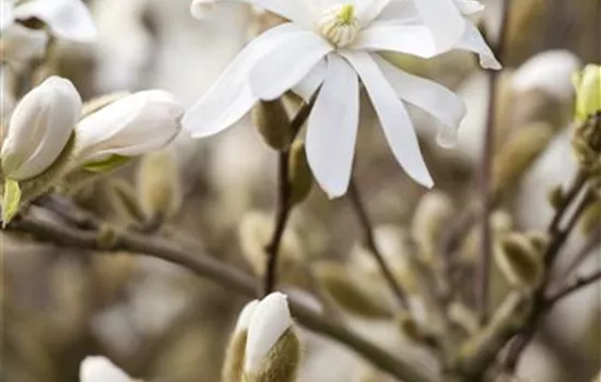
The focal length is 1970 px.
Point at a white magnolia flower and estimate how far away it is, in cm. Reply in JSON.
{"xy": [128, 127], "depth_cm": 58.6}
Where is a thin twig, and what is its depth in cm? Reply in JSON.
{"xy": [282, 203], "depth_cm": 61.6}
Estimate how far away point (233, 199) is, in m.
0.990
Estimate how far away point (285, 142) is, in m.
0.588
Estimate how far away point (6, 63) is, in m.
0.644
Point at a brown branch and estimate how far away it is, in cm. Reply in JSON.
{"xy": [373, 242], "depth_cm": 67.9}
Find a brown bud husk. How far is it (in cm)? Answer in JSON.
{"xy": [350, 291], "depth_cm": 73.5}
